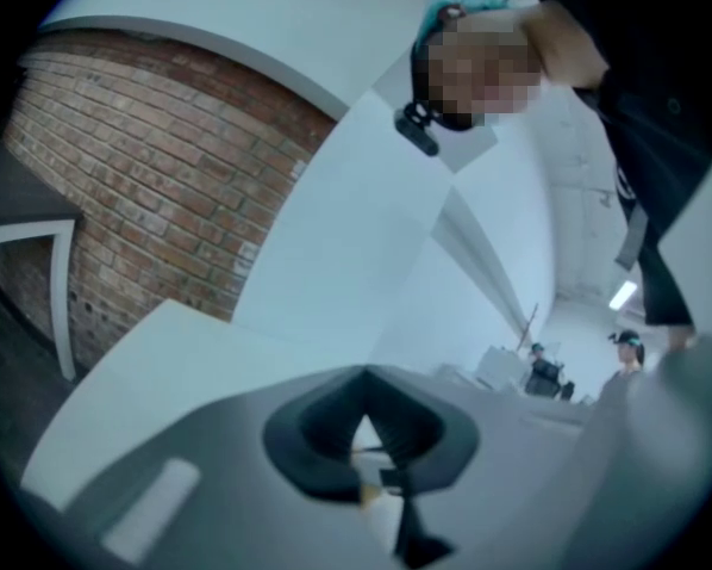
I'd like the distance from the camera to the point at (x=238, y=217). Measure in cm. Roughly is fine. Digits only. 47
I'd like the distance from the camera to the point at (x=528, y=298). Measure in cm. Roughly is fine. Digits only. 145
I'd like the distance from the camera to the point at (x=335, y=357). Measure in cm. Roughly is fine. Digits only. 50
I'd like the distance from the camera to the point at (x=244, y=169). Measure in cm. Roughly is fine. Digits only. 44
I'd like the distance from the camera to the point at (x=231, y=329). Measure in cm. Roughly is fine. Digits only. 35
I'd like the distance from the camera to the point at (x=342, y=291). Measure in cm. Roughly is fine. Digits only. 47
